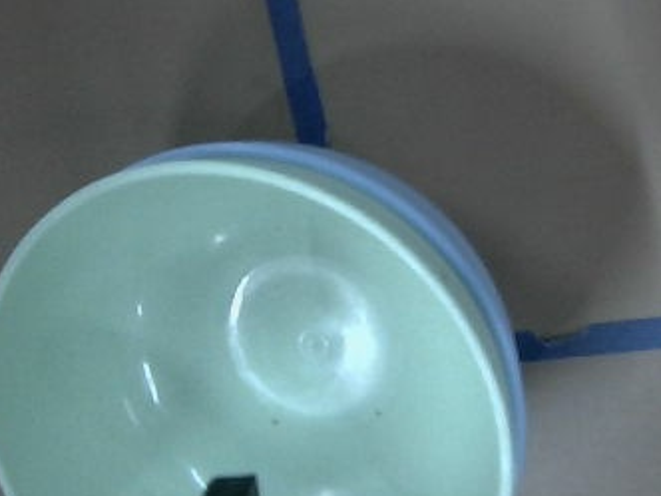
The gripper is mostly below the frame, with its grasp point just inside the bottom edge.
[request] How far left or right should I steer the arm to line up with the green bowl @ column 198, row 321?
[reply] 9.1 cm to the left.
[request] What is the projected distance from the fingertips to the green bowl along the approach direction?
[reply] 11.2 cm.
